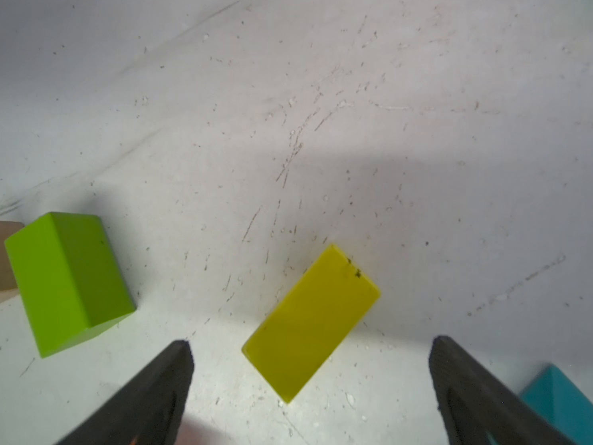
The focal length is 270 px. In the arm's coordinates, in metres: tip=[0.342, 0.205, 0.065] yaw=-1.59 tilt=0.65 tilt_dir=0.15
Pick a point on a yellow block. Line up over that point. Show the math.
Yellow block: at (311, 322)
Going straight down, the gripper lands at: (315, 334)
Error right in the image ≈ -0.002 m
Error up in the image ≈ 0.004 m
Image right, in the arm's axes = (cos(yaw), sin(yaw)) = (cos(-1.59), sin(-1.59)) = (-0.019, -1.000)
Image up, in the arm's axes = (-sin(yaw), cos(yaw)) = (1.000, -0.019)
Move = error right · image right + error up · image up = -0.002 · (-0.019, -1.000) + 0.004 · (1.000, -0.019) = (0.004, 0.002) m
Goal = tip + move = (0.342, 0.205) + (0.004, 0.002) = (0.346, 0.207) m
Length of the move = √(0.004² + 0.002²) = 0.004 m
Lined up before moving (within 0.02 m)? 0.004 < 0.02, so yes
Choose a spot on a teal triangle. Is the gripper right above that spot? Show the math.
Teal triangle: at (564, 405)
Going straight down, the gripper lands at: (315, 334)
Error right in the image ≈ 0.106 m
Error up in the image ≈ -0.028 m
Image right, in the arm's axes = (cos(yaw), sin(yaw)) = (cos(-1.59), sin(-1.59)) = (-0.019, -1.000)
Image up, in the arm's axes = (-sin(yaw), cos(yaw)) = (1.000, -0.019)
Move = error right · image right + error up · image up = 0.106 · (-0.019, -1.000) + (-0.028) · (1.000, -0.019) = (-0.030, -0.105) m
Goal = tip + move = (0.342, 0.205) + (-0.030, -0.105) = (0.312, 0.100) m
Length of the move = √((-0.030)² + (-0.105)²) = 0.109 m
Lined up (within 0.02 m)? 0.109 ≥ 0.02, so no
